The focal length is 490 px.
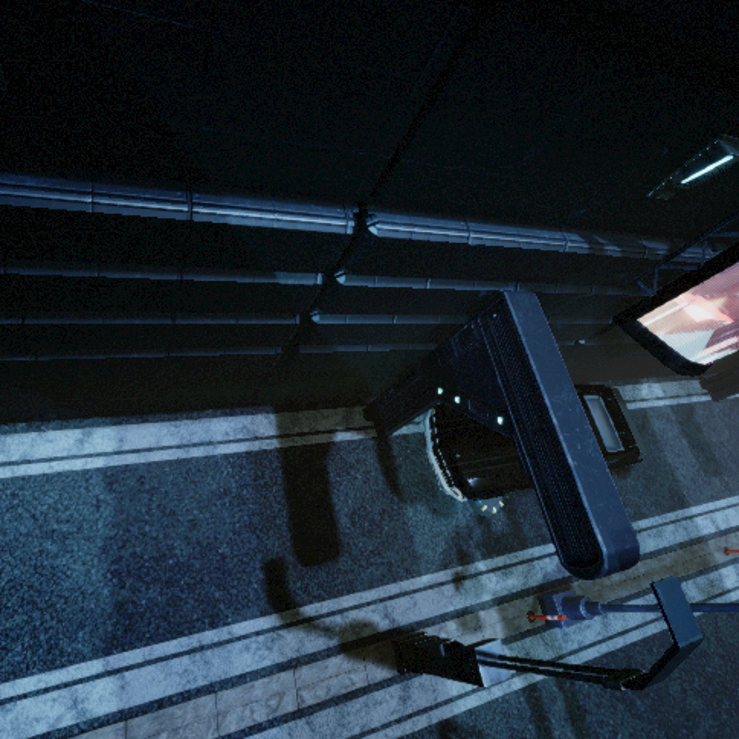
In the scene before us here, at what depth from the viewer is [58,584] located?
24.5 ft

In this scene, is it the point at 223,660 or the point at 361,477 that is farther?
the point at 361,477

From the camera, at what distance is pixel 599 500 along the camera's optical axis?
590 centimetres

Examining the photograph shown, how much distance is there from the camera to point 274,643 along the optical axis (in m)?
8.38

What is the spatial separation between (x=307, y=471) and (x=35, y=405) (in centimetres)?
481

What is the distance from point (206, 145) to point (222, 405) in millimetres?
6335

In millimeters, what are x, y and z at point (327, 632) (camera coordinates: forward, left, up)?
(8792, 749, -4516)

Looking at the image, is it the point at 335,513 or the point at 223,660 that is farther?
the point at 335,513

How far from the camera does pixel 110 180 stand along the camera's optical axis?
12.5 feet

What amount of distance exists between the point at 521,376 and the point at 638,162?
2817 millimetres

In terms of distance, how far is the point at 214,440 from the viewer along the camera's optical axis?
9.24 metres

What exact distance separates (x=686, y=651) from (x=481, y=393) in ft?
11.7

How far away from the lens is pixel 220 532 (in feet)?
28.5

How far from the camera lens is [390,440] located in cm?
1080

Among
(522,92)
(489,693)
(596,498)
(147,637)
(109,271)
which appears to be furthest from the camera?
(489,693)

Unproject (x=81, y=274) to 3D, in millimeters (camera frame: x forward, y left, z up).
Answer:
(4453, 2731, 913)

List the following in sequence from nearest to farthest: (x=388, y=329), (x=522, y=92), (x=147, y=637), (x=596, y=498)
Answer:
(x=522, y=92) → (x=596, y=498) → (x=388, y=329) → (x=147, y=637)

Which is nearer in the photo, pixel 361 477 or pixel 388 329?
pixel 388 329

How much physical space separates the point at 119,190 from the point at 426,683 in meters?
9.33

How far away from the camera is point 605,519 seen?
581cm

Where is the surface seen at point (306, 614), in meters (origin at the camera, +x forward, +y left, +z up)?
(8.76, 1.12, -4.20)

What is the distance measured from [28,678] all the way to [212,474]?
3.68 metres

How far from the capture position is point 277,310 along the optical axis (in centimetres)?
591
